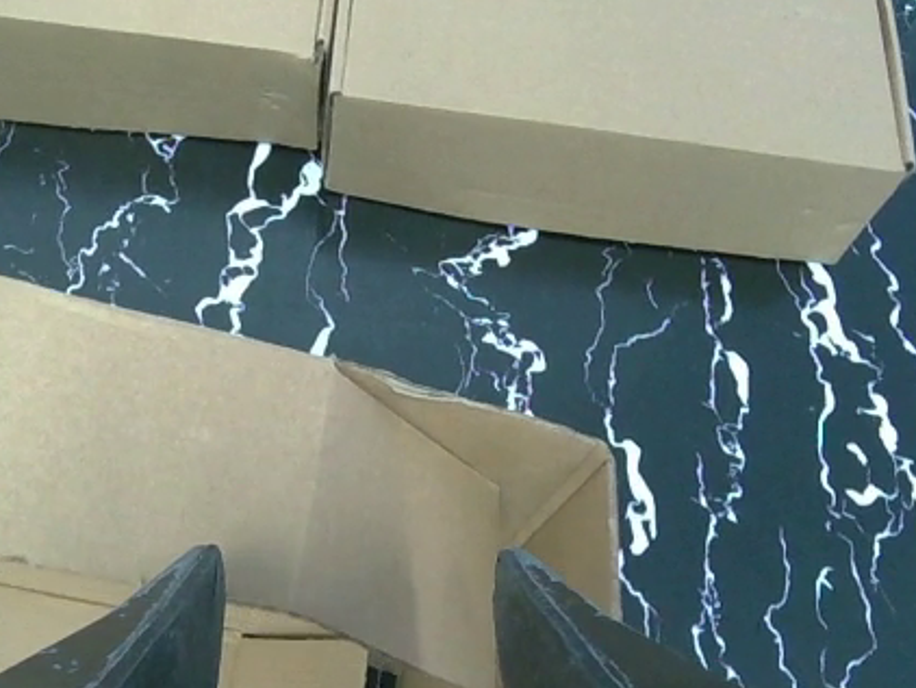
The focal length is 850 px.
Robot self-check: advance 0.65 m in gripper direction; still short of the box located at [645, 85]? (yes/no) Answer: No
Sideways move to line up with the box located at [645, 85], please. In meters, please. Answer: right by 0.126
